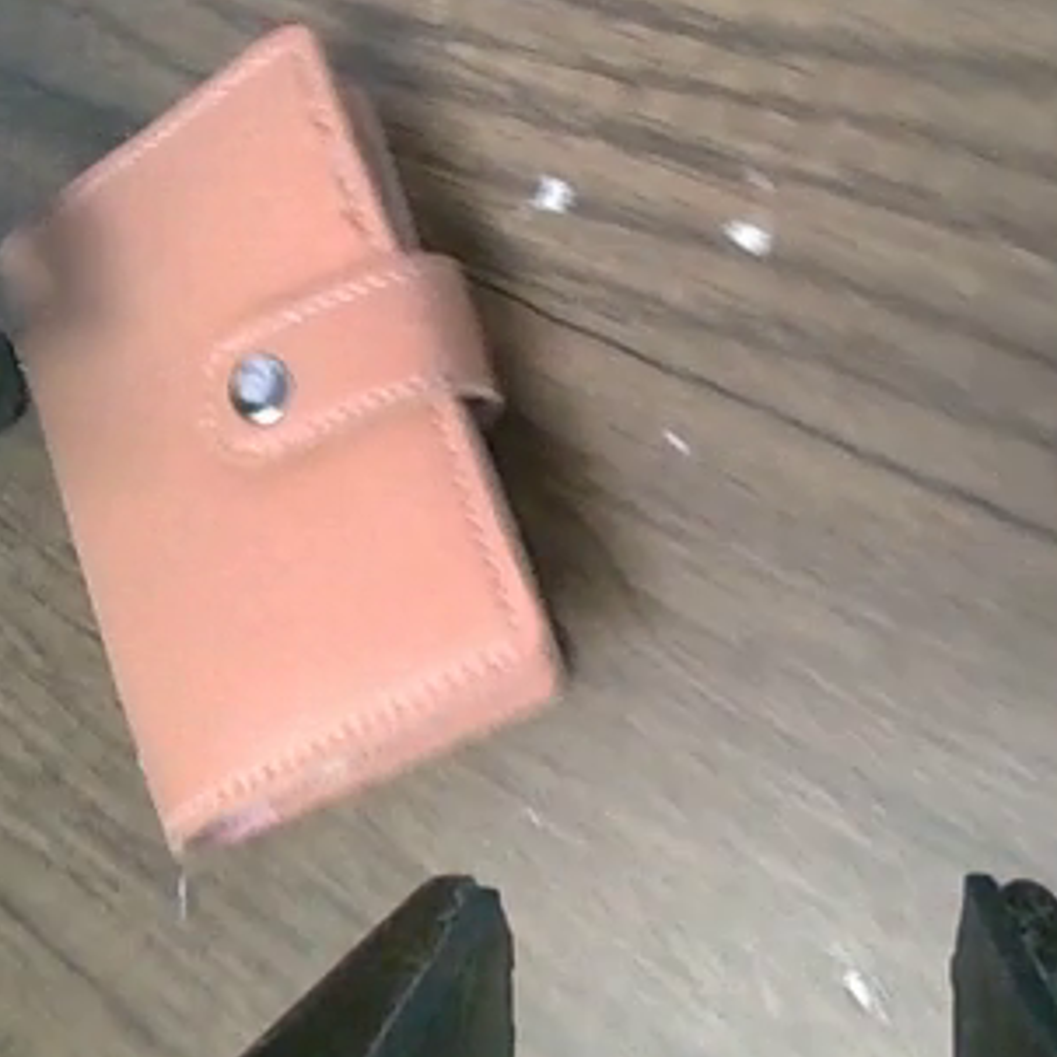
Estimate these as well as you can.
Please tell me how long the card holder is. 10.8cm
